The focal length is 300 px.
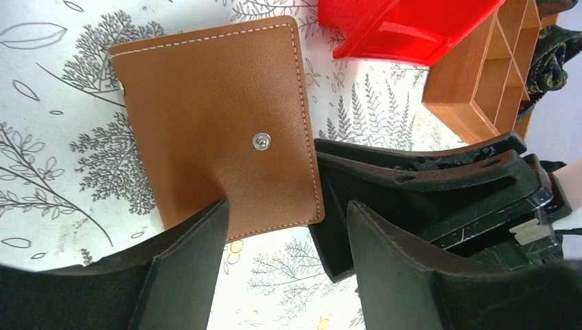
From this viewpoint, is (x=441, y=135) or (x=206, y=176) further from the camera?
(x=441, y=135)

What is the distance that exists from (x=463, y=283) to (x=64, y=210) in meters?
0.146

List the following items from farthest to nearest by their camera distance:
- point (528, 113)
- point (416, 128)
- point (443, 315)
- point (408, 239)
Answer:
point (528, 113) > point (416, 128) > point (408, 239) > point (443, 315)

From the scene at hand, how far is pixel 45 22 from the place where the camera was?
0.360 feet

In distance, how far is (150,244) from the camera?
0.088 m

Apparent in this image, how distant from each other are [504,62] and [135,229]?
40.9cm

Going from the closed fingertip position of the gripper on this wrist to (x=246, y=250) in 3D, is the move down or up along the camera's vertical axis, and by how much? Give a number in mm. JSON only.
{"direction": "down", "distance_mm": 35}

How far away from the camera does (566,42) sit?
1.330ft

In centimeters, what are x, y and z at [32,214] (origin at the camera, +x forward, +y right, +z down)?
(11.7, -10.4, 1.8)

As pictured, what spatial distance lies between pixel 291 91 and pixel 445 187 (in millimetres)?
77

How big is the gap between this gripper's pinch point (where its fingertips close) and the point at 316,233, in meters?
0.026

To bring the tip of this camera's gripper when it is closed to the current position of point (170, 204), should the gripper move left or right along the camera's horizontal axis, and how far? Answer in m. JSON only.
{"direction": "left", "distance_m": 0.056}

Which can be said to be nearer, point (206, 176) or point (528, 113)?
point (206, 176)

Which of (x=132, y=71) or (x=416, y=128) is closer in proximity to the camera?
(x=132, y=71)

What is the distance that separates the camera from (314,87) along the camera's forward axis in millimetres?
207

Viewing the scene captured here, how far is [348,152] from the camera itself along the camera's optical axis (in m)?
0.191

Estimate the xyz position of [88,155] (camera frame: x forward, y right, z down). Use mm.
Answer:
(126, -88, -5)

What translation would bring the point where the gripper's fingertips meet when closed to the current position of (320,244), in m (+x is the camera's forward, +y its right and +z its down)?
(0.010, 0.017, 0.022)

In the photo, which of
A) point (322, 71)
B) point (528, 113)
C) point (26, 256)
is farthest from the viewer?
point (528, 113)

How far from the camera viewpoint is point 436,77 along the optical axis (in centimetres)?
30.8

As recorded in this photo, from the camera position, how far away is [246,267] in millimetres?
195

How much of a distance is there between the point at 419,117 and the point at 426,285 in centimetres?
28.8

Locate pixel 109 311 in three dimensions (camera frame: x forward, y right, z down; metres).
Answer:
(0.054, -0.034, 0.027)

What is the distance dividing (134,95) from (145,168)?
32mm

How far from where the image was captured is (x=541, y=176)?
0.113m

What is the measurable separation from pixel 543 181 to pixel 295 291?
0.181 m

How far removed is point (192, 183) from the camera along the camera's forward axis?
14.0 cm
